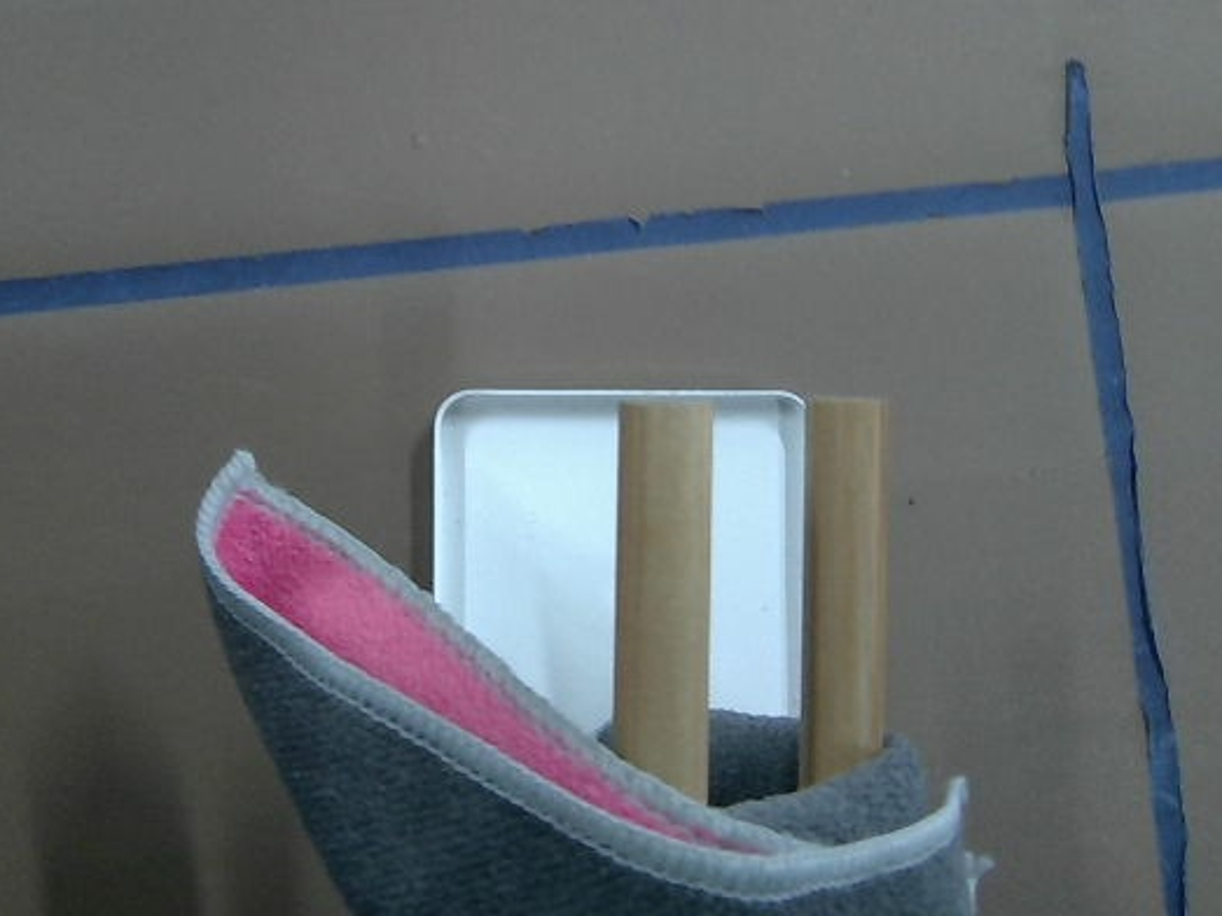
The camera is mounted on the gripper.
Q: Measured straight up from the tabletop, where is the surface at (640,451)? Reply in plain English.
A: Its height is 138 millimeters.
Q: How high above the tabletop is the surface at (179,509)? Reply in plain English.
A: Its height is 0 millimeters.
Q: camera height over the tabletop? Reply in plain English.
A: It's 308 millimeters up.
